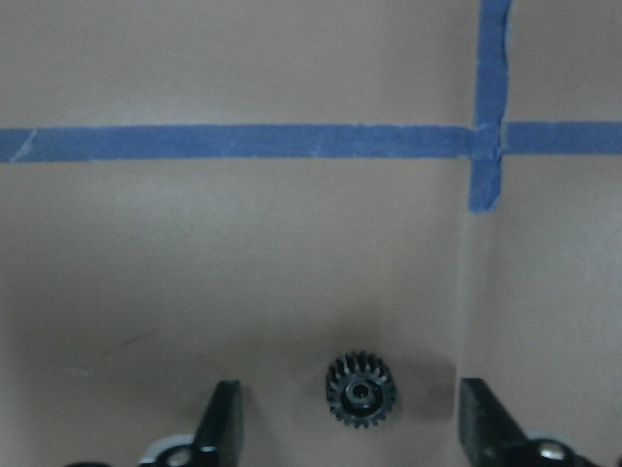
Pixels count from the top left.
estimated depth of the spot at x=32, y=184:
13.6cm
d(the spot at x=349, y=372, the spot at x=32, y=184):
11.4cm
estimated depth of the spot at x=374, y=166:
13.8cm
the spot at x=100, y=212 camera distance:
13.8cm
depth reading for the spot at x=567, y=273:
14.5cm
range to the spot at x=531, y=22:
13.1cm
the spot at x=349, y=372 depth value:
14.4cm
